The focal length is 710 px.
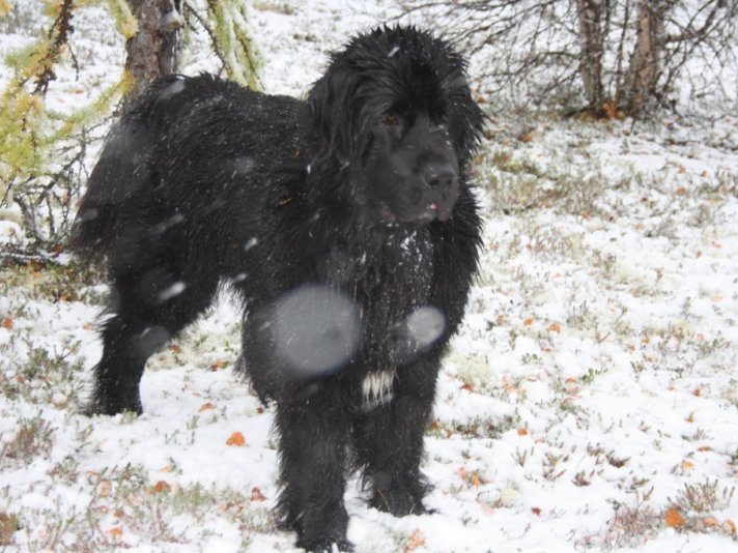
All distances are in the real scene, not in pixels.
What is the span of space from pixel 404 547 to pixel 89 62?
999cm

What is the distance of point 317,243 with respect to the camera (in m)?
3.07

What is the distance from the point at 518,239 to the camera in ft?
23.2

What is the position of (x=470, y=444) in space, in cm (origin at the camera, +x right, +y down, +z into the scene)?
(59, 99, 418)

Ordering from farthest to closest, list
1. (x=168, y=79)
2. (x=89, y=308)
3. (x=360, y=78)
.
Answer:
(x=89, y=308) → (x=168, y=79) → (x=360, y=78)

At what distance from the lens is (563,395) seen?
4746mm

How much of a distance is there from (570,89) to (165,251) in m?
10.9

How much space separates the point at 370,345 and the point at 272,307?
1.70 feet

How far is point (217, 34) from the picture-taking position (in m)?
5.55

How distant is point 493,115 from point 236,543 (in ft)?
32.6

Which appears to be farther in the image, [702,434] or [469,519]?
[702,434]

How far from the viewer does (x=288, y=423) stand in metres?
3.23

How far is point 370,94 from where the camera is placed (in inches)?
115

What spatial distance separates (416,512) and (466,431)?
965 mm

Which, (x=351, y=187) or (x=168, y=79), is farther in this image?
(x=168, y=79)

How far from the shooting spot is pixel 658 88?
13298 mm

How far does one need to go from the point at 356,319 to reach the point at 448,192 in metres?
0.68

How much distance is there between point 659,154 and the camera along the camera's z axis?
410 inches

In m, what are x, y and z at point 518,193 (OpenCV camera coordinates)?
(1.78, -0.99, 8.42)

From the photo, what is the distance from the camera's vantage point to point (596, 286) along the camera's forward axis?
6361mm

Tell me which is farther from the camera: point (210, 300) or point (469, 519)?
point (210, 300)

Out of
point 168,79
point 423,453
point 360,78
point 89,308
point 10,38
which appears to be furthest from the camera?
point 10,38

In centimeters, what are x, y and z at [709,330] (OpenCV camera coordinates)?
(273, 44, 566)
